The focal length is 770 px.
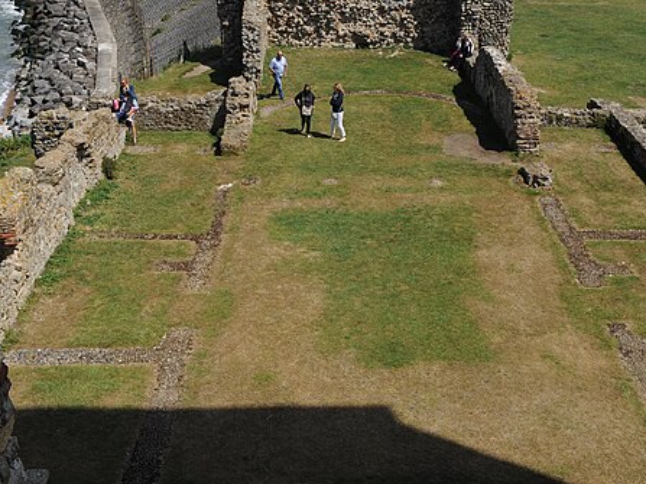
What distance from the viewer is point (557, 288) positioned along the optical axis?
1391 centimetres

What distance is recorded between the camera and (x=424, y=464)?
994cm

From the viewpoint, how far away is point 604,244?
1546cm

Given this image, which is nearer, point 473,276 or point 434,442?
point 434,442

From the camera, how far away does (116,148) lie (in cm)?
1939

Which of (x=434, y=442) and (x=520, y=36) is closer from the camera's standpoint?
(x=434, y=442)

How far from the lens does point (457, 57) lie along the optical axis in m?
26.0

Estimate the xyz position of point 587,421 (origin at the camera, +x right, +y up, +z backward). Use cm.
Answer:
(372, -252, -1073)

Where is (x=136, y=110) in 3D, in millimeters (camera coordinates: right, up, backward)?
(-4927, 3484, -20775)

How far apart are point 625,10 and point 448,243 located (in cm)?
2836

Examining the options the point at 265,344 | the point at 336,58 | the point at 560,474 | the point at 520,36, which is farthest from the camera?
the point at 520,36

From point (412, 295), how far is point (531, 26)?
24.3 m

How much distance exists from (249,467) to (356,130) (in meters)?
12.7

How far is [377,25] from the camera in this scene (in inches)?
1108

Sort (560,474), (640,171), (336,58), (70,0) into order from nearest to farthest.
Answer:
(560,474) < (640,171) < (336,58) < (70,0)

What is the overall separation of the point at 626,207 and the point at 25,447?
13080mm

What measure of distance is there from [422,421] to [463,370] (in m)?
1.40

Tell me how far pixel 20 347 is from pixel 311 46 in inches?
736

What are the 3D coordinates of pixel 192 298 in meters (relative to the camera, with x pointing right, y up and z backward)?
(-2.27, -0.99, -13.68)

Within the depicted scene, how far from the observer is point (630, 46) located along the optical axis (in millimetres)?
31248

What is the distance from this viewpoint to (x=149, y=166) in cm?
1910

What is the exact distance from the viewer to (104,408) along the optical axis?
11068 millimetres

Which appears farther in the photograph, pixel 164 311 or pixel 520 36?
pixel 520 36
